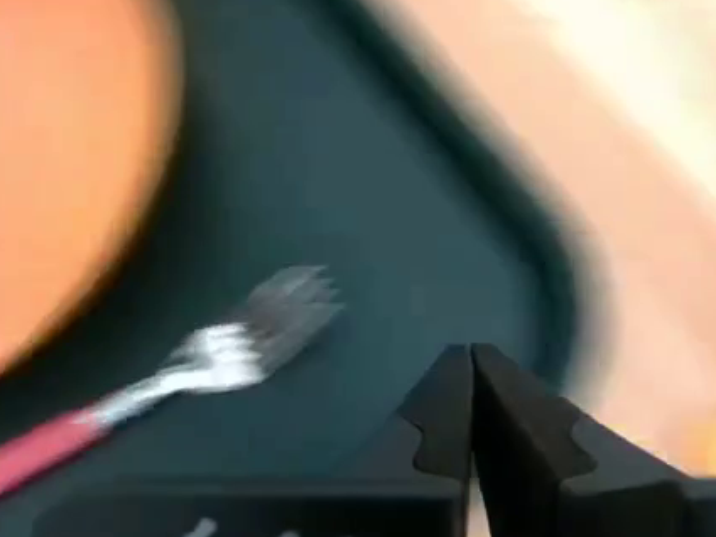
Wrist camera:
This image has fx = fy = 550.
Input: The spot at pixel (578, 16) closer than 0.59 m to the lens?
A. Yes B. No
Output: A.
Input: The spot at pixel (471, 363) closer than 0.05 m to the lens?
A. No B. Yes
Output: A.
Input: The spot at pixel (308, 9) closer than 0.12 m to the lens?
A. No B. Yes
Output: A.
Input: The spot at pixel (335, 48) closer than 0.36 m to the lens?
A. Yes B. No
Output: A.
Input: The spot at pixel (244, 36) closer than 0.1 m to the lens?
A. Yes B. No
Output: B.
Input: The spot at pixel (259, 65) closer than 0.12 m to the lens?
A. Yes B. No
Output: B.
